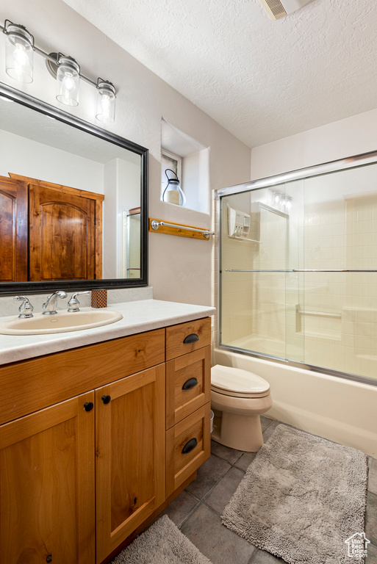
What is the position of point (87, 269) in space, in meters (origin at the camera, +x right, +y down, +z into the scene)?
(-0.53, -0.06, 1.40)

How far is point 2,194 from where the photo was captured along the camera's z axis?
43.5 inches

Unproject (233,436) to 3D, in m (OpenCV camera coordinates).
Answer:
(0.28, 0.95, 1.65)

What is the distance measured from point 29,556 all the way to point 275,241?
223 cm

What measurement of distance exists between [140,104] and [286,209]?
130 centimetres

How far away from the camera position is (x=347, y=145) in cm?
225

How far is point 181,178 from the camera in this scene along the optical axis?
2.38m

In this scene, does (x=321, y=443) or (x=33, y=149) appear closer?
(x=33, y=149)

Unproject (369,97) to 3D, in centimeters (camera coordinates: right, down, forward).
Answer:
(133, -136, 198)

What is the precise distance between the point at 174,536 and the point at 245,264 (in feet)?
6.11

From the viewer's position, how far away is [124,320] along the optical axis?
3.43 ft

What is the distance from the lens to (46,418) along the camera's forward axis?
737 mm

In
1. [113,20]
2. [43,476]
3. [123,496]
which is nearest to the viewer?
[43,476]

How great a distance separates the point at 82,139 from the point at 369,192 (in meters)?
2.00

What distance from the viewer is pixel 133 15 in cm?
136

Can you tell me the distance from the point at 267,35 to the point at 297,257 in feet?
4.58

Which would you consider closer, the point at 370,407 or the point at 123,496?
the point at 123,496

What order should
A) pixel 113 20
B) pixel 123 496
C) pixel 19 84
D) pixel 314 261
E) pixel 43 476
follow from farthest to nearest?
1. pixel 314 261
2. pixel 113 20
3. pixel 19 84
4. pixel 123 496
5. pixel 43 476

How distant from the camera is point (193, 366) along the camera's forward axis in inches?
49.8

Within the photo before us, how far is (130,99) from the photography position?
63.6 inches

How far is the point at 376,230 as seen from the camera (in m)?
2.02

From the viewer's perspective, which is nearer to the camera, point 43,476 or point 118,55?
point 43,476

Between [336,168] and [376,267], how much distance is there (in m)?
0.72
